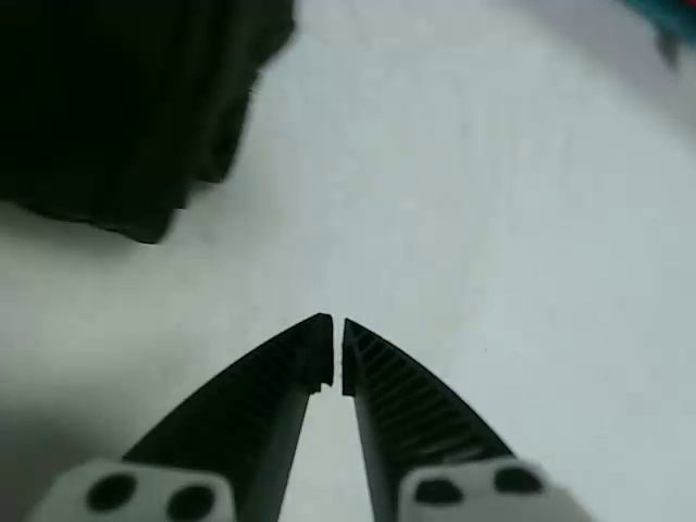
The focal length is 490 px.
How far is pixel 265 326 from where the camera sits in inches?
7.08

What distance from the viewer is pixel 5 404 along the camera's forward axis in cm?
16.7

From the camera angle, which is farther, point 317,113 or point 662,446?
point 662,446

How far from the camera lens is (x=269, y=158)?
6.87 inches

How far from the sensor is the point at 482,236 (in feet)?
0.62

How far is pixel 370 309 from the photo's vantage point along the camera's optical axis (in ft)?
0.61

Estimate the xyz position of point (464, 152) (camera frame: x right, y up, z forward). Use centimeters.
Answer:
(4.0, 4.1, 18.6)

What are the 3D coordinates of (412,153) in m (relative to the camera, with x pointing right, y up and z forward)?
(0.020, 0.040, 0.183)

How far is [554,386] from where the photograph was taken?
0.663ft

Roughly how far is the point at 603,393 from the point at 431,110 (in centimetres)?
13.7

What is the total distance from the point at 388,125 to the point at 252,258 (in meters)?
0.07

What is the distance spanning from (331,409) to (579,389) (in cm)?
10.3

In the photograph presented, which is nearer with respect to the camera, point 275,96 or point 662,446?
point 275,96

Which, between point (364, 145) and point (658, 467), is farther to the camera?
point (658, 467)

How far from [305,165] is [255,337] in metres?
0.07

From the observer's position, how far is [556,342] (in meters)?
0.20

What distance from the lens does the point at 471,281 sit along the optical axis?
0.19 m

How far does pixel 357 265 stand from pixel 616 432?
0.438 ft

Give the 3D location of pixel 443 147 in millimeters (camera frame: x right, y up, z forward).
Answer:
(32, 43, 185)

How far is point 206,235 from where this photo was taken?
173mm

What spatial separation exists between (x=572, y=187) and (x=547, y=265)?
32 millimetres
